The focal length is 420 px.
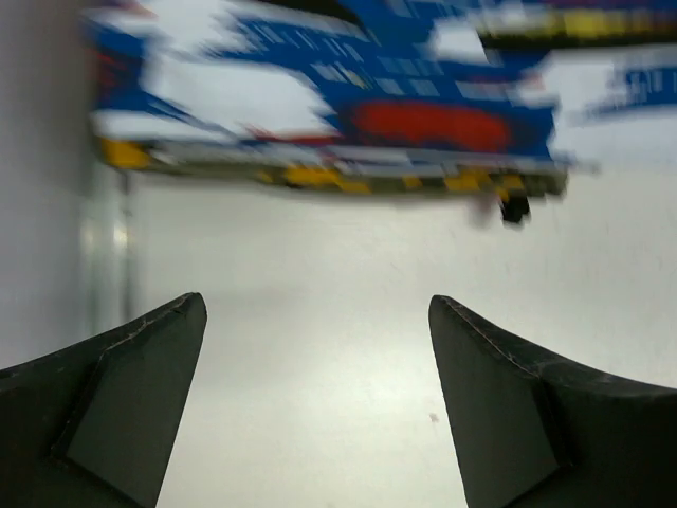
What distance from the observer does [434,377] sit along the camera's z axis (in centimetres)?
37.7

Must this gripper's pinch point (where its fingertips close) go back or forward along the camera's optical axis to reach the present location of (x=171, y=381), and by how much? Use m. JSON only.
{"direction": "back", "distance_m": 0.028}

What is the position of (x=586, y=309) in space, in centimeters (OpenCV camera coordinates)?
(24.8, 5.0, 39.9)

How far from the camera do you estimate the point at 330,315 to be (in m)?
0.361

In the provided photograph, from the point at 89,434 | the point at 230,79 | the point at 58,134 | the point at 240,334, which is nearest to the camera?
the point at 89,434

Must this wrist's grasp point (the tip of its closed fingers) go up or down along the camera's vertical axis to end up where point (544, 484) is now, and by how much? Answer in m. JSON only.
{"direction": "down", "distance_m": 0.023}

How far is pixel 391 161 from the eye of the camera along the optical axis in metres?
0.274

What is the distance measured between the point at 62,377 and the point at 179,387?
2.17 inches

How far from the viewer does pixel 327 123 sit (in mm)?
239

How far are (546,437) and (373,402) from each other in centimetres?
31.5

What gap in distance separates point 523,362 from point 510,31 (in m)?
0.237

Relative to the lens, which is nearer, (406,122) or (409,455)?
(406,122)

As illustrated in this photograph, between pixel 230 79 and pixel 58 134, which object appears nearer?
pixel 230 79

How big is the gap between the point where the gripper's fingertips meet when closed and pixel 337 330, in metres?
0.218

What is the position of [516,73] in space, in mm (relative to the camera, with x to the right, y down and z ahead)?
(112, -111, 247)

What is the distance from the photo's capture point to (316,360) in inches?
14.18

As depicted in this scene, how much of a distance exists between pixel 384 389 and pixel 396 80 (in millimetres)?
256

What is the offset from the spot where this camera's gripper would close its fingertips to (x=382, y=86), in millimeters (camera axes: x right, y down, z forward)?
(35, -116, 91)

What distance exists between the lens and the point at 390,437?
0.371m

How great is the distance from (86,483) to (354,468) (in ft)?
1.071

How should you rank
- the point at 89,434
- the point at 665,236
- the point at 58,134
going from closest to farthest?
the point at 89,434 → the point at 58,134 → the point at 665,236

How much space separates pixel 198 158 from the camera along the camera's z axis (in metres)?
0.262

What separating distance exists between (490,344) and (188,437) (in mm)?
320

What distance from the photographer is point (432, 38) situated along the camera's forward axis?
243 millimetres

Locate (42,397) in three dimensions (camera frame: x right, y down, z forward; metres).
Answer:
(-0.048, 0.023, 0.068)

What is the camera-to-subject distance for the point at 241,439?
35.1 centimetres

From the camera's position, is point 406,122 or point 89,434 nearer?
point 89,434
